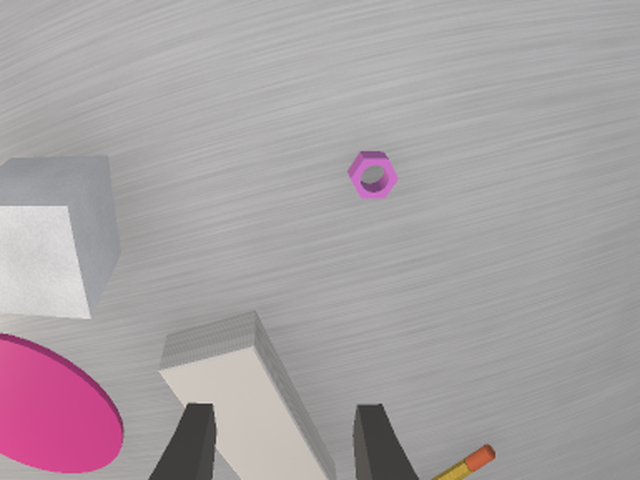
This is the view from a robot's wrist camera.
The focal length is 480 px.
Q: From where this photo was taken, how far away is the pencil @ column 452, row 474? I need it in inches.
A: Approx. 9.2 inches
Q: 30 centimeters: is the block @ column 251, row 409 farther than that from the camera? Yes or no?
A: No
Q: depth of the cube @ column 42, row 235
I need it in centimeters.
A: Approx. 11.0 centimeters
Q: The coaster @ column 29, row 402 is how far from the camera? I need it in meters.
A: Approx. 0.185 meters
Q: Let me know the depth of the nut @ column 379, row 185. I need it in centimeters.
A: Approx. 14.8 centimeters
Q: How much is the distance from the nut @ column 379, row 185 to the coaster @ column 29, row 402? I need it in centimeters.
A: Approx. 18.0 centimeters
